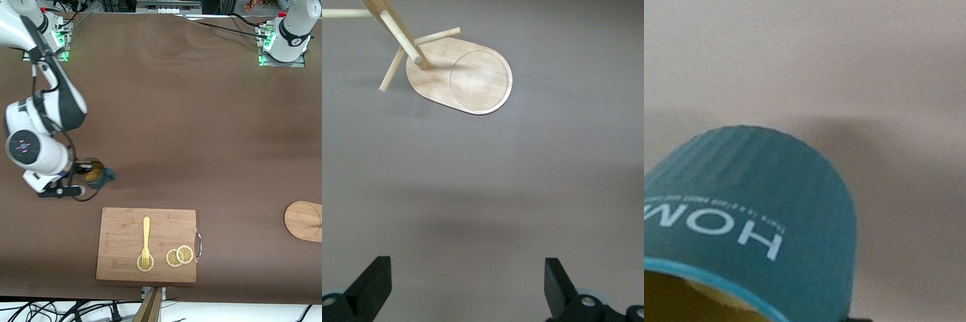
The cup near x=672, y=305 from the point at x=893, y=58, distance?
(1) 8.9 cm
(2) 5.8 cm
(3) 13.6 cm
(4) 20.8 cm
(3)

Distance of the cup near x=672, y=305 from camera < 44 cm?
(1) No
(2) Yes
(2)

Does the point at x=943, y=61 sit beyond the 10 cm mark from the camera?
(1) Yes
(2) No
(1)

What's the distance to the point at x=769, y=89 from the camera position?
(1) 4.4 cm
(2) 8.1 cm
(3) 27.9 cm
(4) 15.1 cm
(3)

